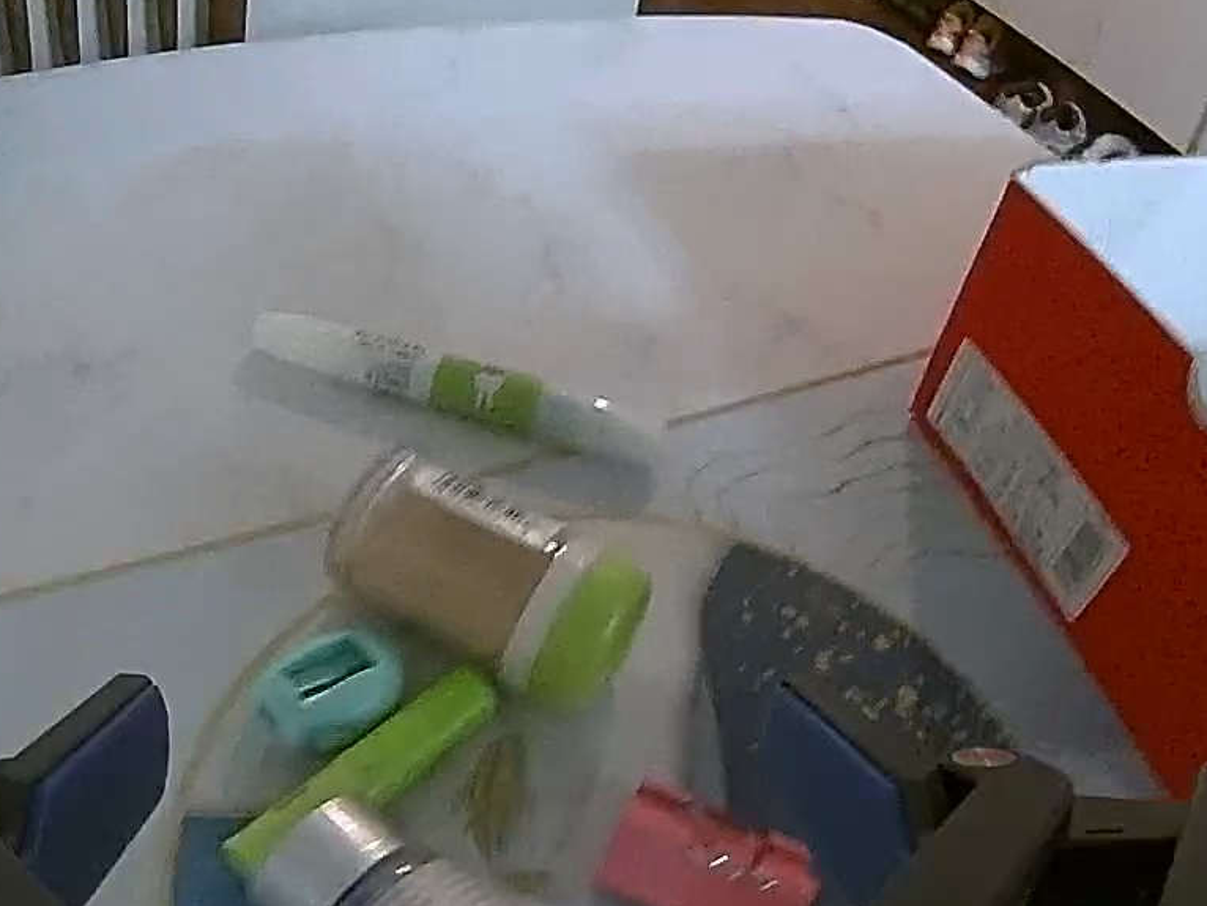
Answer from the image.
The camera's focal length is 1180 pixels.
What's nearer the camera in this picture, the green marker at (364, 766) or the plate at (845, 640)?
The green marker.
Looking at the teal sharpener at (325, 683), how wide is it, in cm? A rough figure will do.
4cm.
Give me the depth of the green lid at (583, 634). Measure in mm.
296mm.
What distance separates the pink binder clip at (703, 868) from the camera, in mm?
266mm.
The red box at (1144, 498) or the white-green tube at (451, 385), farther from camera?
The white-green tube.
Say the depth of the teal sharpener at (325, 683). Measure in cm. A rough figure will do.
30cm.
